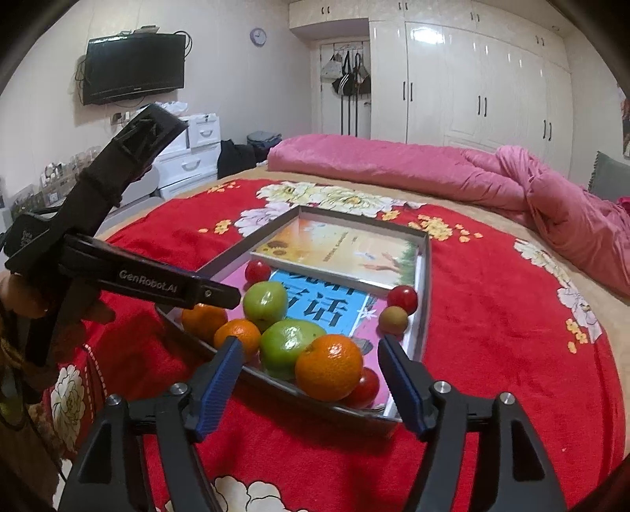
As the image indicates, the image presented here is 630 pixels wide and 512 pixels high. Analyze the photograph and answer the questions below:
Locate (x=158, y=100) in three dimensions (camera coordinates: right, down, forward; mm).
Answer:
(-1095, -1252, 1114)

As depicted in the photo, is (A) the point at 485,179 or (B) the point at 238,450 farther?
(A) the point at 485,179

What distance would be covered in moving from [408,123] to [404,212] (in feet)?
7.739

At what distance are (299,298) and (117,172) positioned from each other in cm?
20.3

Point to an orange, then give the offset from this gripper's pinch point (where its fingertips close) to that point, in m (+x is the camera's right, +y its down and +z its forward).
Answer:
(329,366), offset (0.008, 0.014, -0.002)

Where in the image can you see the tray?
(423, 299)

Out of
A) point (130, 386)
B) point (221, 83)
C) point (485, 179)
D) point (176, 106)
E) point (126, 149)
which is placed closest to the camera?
point (126, 149)

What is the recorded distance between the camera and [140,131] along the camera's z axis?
91 millimetres

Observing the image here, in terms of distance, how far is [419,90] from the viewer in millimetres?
1774

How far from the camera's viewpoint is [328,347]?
136mm

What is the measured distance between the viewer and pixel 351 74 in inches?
93.73

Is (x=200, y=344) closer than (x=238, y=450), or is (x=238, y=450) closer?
(x=238, y=450)

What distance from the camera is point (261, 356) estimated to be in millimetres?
165

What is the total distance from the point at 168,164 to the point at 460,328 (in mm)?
1551

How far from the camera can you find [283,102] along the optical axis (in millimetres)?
2363

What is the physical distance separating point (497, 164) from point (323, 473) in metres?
1.136

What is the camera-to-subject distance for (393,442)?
128mm

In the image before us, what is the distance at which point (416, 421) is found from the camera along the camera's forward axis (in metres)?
0.063

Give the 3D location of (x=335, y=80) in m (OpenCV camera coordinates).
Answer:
(0.322, -2.705, 2.525)
